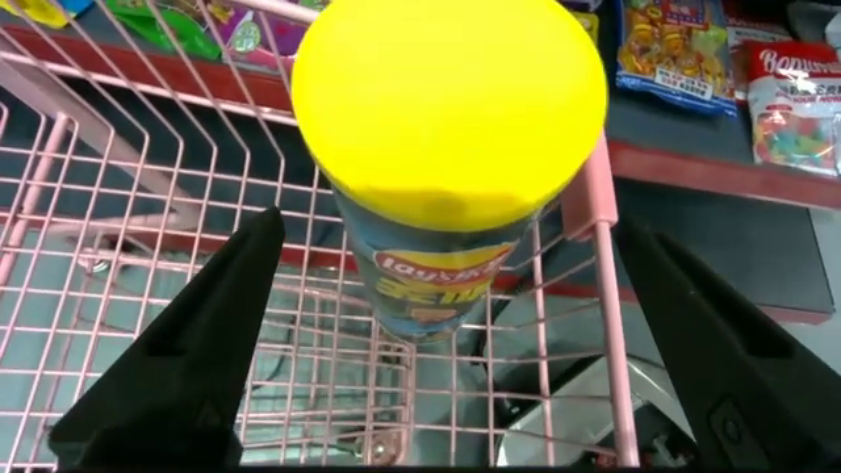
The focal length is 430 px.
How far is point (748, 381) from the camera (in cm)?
7.6
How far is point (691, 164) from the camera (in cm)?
50.8
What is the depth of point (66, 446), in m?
0.06
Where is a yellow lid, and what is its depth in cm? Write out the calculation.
Pixel: (451, 87)
Edge pixels: (297, 115), (603, 115)
Apparent size = 603 - 297 = 306 px
Real size: about 6.6 cm
Depth = focal length * real size / apparent size = 430 * 6.6 / 306 = 9.3 cm
